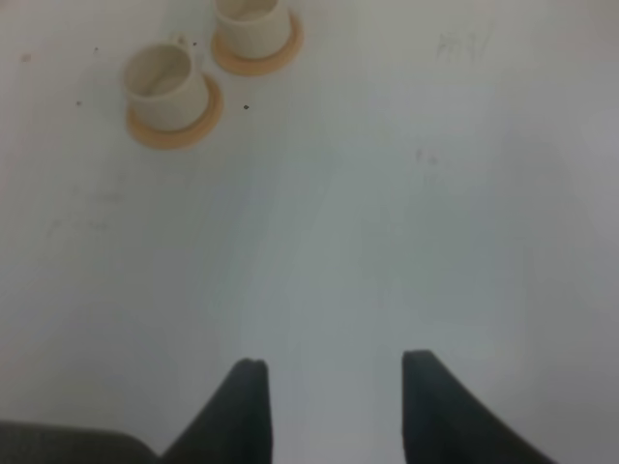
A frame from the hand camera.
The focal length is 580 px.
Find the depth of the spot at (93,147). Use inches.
About 17.9 in.
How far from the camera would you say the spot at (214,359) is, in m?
About 0.354 m.
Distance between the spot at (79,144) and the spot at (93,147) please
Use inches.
About 0.5 in.
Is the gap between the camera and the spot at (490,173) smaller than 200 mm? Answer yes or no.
No.
